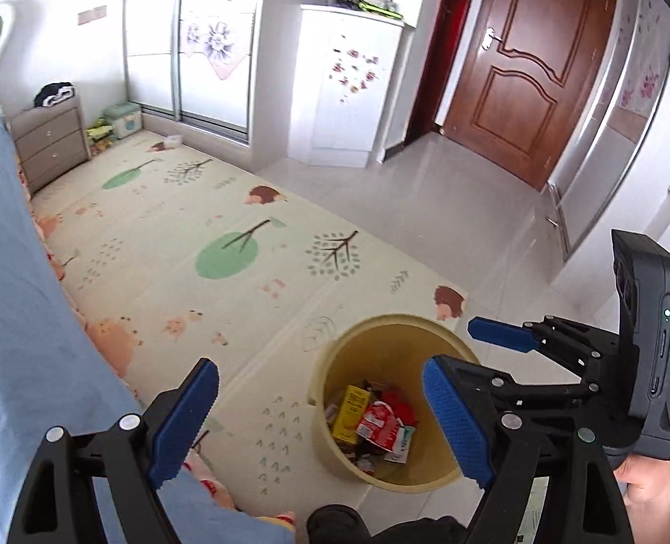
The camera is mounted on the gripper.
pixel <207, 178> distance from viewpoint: 110.2 cm
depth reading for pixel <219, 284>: 77.6 cm
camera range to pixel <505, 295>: 97.5 cm
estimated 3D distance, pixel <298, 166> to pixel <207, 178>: 41.8 cm
